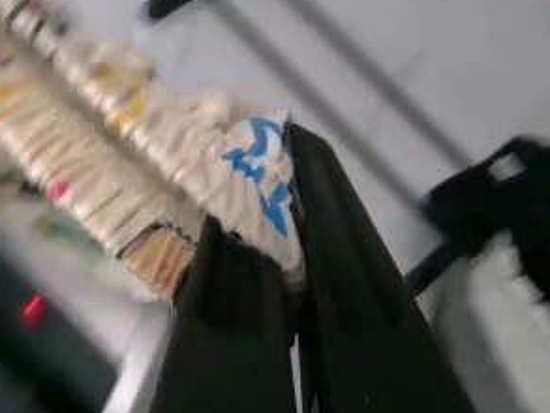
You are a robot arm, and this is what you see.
1. How far away from the viewer does pixel (278, 94) sit?
About 1.173 m
2. Estimate the distance between the camera and pixel (421, 235).
About 1.148 m
3. Are the camera and pixel (231, 32) more than 3 m apart?
No
4. Camera-to-pixel (432, 8) range?
About 1.322 m
5. What is the distance between the camera and pixel (370, 10)?
About 1.289 m
6. the depth at pixel (504, 166)?
About 0.717 m
7. Find the distance between pixel (473, 350) and the camera.
About 0.834 m
8. Now find how far pixel (473, 350) is from pixel (370, 10).
About 0.762 m
